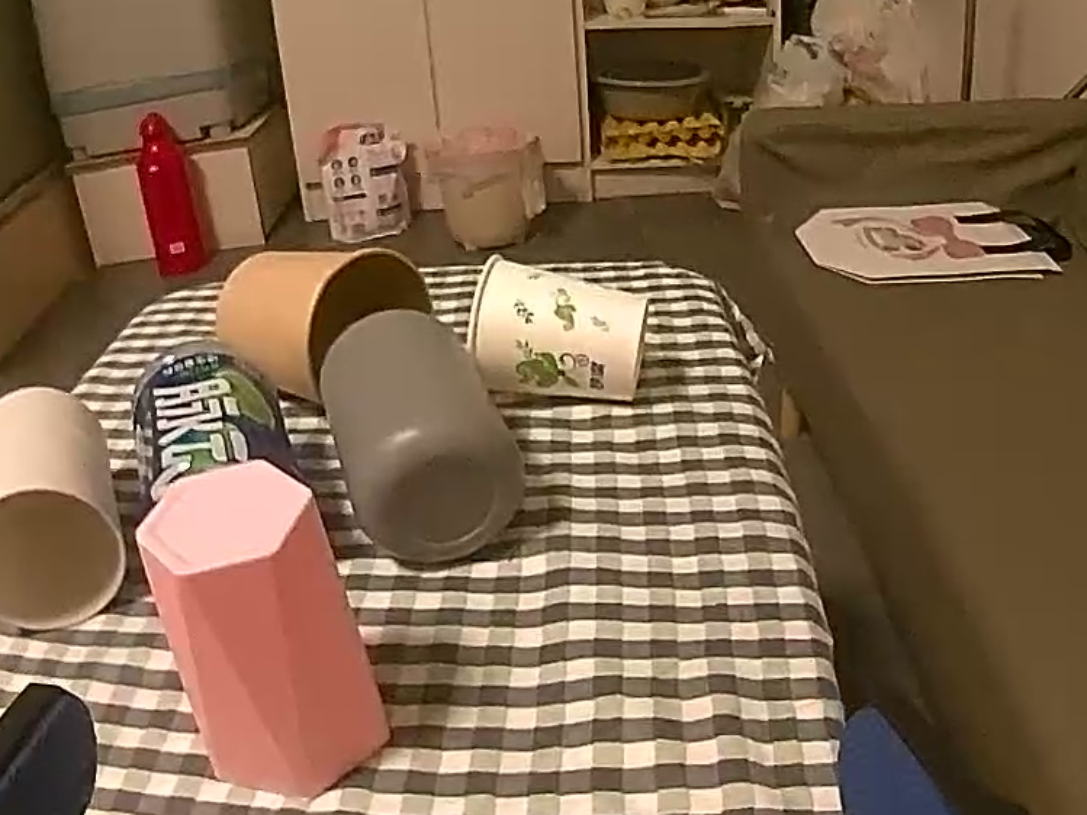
From this photo, how wide is the grey cup @ (427, 448)? Report lengths in cm. Answer: 6.3 centimeters
Identify the one closer to the camera: the grey cup @ (427, 448) or the pink hexagonal cup @ (257, 618). Answer: The pink hexagonal cup
Estimate depth: the white cup @ (39, 553). Report lengths in cm. Answer: 33.9 centimeters
